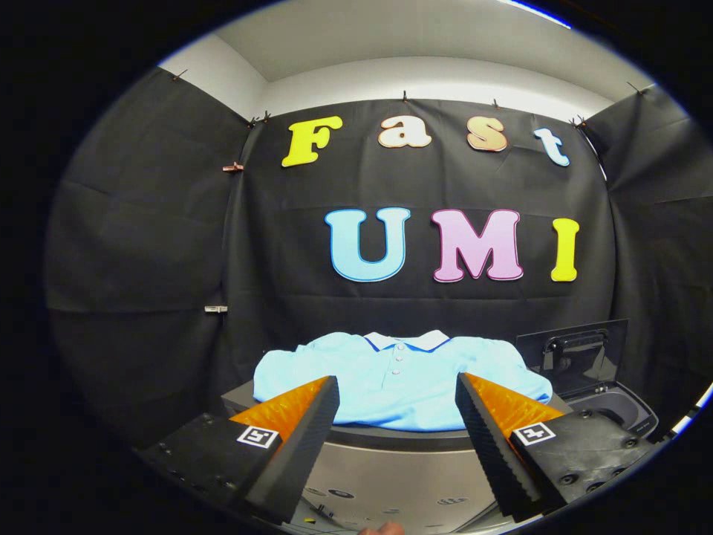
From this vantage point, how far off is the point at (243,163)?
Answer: Its depth is about 0.976 m.
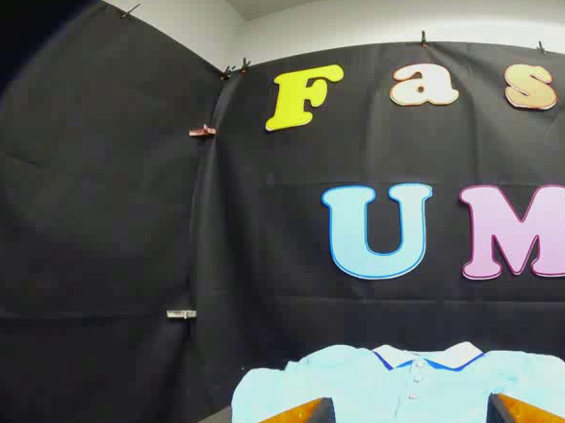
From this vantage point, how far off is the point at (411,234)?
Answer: Its depth is about 0.795 m.
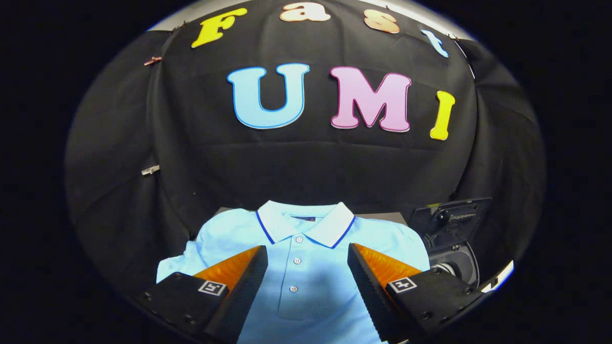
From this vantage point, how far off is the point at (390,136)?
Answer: Its depth is about 0.632 m.
